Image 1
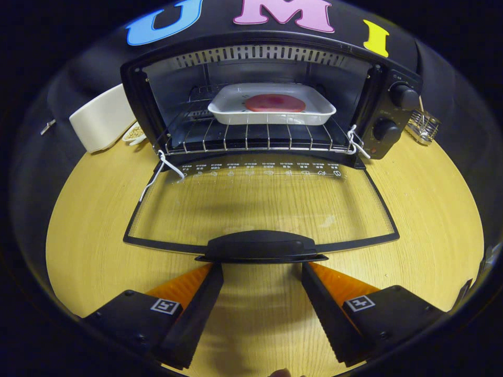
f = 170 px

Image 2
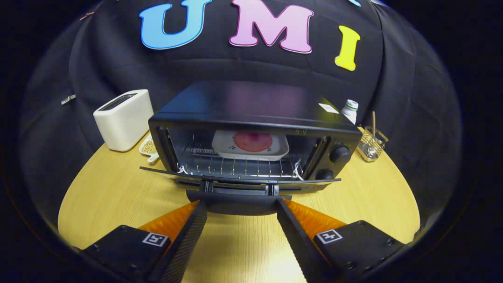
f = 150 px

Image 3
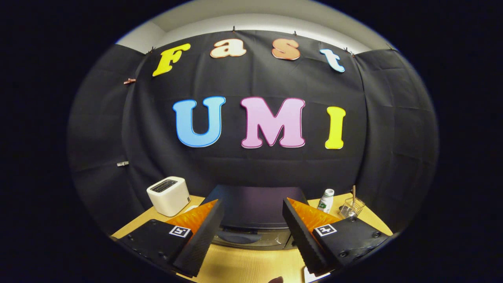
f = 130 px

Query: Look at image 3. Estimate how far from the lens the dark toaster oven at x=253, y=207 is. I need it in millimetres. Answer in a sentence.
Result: Measured from the camera, the dark toaster oven at x=253, y=207 is 342mm away.
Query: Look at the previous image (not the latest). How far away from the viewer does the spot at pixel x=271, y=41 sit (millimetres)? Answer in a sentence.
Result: The z-distance from the camera to the spot at pixel x=271, y=41 is 522mm.
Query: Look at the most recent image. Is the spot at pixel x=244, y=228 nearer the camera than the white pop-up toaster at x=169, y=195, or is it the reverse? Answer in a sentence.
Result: Comparing the spot at pixel x=244, y=228 with the white pop-up toaster at x=169, y=195, the nearer to the camera is the spot at pixel x=244, y=228.
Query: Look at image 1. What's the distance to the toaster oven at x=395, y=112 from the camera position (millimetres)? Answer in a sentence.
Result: The range from the camera to the toaster oven at x=395, y=112 is 134mm.
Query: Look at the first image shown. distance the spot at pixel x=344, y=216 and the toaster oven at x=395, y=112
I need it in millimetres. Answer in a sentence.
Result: The actual distance between the spot at pixel x=344, y=216 and the toaster oven at x=395, y=112 is close to 170mm.
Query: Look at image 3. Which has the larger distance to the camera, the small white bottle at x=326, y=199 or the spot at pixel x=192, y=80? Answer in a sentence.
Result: Between the small white bottle at x=326, y=199 and the spot at pixel x=192, y=80, the object deeper in the scene is the spot at pixel x=192, y=80.
